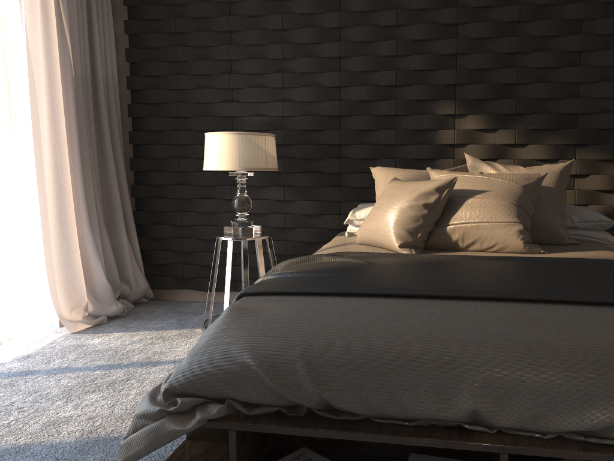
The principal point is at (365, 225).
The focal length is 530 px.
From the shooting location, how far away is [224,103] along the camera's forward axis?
149 inches

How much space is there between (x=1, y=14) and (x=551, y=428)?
3.18 metres

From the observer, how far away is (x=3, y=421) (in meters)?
2.14

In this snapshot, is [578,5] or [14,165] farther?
[578,5]

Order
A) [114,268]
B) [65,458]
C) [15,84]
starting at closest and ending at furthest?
[65,458] → [15,84] → [114,268]

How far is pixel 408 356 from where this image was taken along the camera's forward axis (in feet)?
5.11

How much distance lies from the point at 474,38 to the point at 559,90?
0.66 metres

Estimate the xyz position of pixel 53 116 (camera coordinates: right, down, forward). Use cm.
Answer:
(-186, -65, 315)

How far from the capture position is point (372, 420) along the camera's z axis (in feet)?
5.22

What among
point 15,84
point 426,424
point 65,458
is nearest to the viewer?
point 426,424

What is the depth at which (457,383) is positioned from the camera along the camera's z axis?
1516 mm

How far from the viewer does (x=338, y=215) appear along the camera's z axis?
12.3 feet

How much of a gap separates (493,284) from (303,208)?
7.08ft

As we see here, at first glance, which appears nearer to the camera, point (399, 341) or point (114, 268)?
point (399, 341)

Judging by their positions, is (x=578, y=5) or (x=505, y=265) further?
(x=578, y=5)

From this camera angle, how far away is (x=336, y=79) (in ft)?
12.0

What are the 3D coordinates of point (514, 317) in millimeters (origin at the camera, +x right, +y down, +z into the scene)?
(460, 286, 1628)

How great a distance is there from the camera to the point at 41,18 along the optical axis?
3076 mm

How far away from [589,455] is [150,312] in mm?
3155

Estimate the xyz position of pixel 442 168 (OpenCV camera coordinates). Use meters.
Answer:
(0.53, -0.39, 3.62)

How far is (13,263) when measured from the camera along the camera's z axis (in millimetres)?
2858

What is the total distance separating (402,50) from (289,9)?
2.81ft

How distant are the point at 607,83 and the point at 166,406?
3.16 meters
